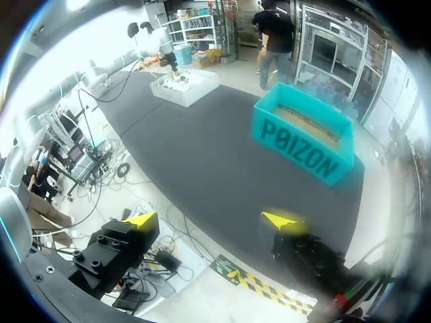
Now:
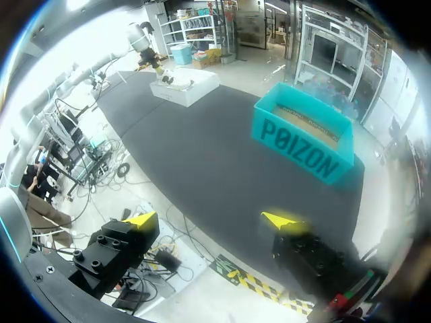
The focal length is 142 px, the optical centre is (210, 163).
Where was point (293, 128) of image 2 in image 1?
[293, 128]
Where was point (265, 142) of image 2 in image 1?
[265, 142]
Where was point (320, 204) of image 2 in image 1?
[320, 204]
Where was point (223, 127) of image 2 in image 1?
[223, 127]
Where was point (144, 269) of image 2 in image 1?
[144, 269]
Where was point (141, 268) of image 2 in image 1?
[141, 268]
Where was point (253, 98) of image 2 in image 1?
[253, 98]
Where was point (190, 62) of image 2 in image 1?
[190, 62]
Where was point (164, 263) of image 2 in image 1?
[164, 263]
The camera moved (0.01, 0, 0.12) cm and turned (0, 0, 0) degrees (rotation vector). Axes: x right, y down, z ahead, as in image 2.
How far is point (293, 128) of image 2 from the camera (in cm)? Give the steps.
In image 1: (293, 128)
Lens distortion: too large to triangulate
Depth by eye ≈ 38.5 cm
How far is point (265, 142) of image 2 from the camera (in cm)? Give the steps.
In image 1: (265, 142)
Lens distortion: small
With the camera's turn undone = (265, 142) rotated by (0, 0, 0) degrees = (265, 142)
Parallax in x = 265 − 265 = 0 px, too small to triangulate
Depth by eye ≈ 52.6 cm
